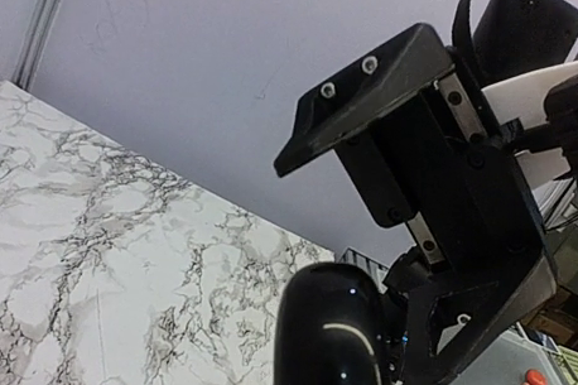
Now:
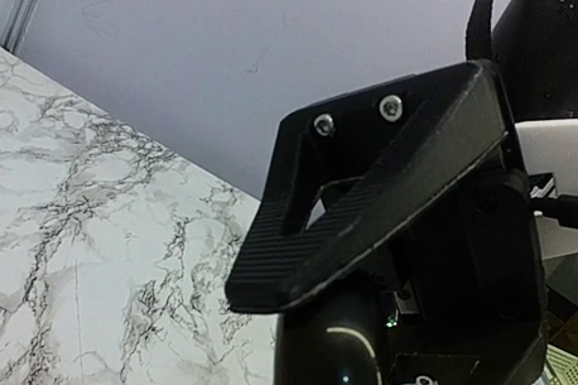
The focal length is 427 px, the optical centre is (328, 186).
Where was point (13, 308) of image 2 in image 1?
[38, 338]
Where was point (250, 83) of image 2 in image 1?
[259, 110]
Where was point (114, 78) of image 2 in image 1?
[126, 111]
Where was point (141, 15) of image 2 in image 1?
[149, 48]
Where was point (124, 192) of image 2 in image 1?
[141, 222]
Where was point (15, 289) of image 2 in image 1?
[40, 320]
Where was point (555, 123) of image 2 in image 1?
moved
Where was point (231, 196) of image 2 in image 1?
[246, 221]
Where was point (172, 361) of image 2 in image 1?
[193, 383]
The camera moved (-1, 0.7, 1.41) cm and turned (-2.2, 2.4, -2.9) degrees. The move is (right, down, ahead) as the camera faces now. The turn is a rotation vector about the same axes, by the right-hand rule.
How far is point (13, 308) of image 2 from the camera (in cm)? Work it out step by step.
In image 1: (38, 338)
Lens distortion: too large to triangulate
Depth by eye ≈ 27.8 cm
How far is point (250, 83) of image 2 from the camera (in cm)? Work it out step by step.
In image 1: (259, 110)
Lens distortion: small
Corrected for the turn = (259, 110) rotated by (2.2, -2.4, 2.9) degrees = (244, 88)
Parallax in x = 244 − 250 = -6 px, too small to triangulate
Depth by eye ≈ 68.7 cm
